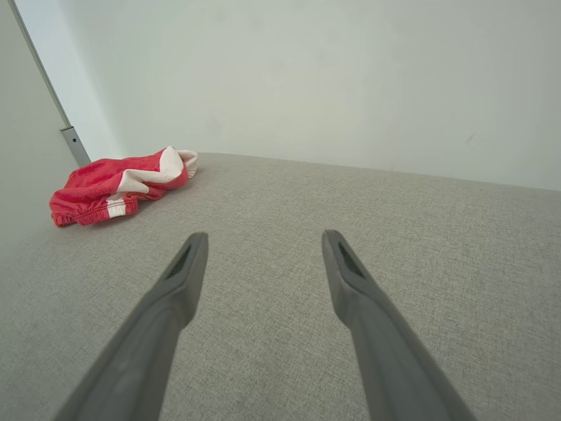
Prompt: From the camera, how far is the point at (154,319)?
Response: 0.07 m or so.

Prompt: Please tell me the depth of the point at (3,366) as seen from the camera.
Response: The camera is 0.21 m from the point at (3,366).

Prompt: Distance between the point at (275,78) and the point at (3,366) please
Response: Approximately 0.62 m.

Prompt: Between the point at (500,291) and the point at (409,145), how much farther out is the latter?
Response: The point at (409,145) sits 0.35 m further back.

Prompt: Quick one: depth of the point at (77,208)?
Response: It's roughly 0.33 m from the lens.

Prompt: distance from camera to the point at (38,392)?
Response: Roughly 0.18 m from the viewpoint.

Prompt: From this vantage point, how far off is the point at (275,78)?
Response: Somewhere near 0.63 m.

